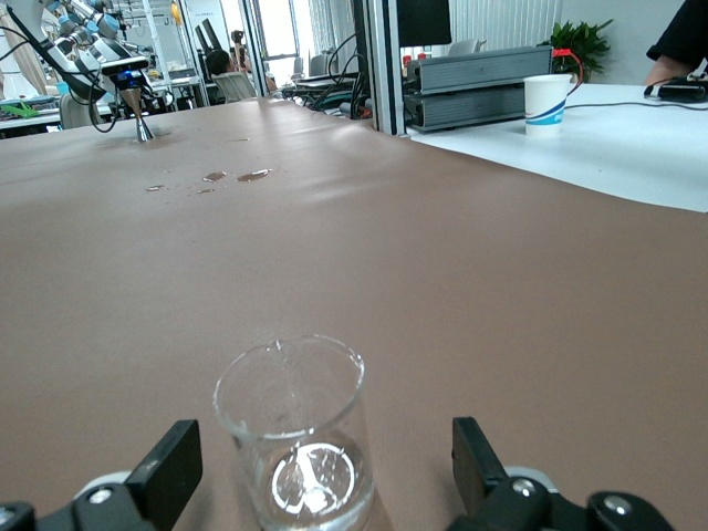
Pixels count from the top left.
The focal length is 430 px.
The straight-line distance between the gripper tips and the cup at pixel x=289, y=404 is 42 mm.
